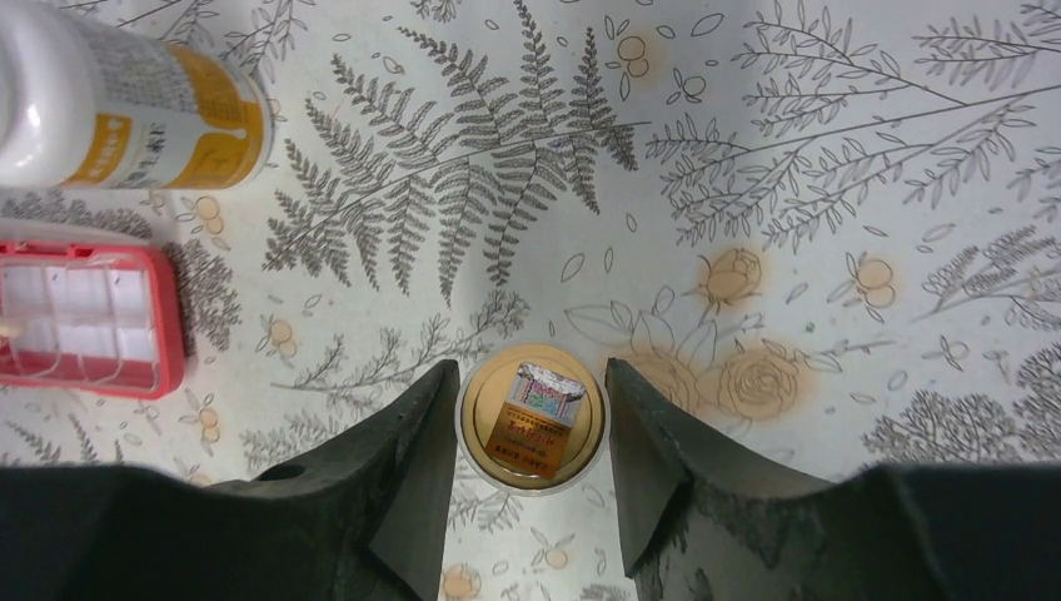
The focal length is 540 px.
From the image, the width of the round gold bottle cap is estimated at 0.04 m.
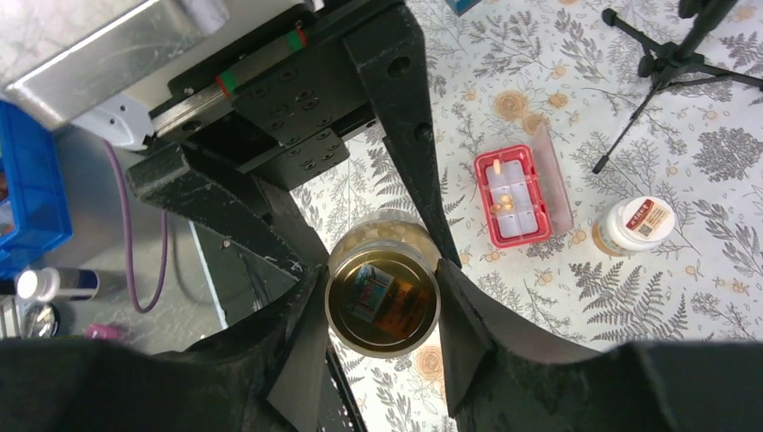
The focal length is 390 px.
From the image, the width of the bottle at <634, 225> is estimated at 0.05 m.
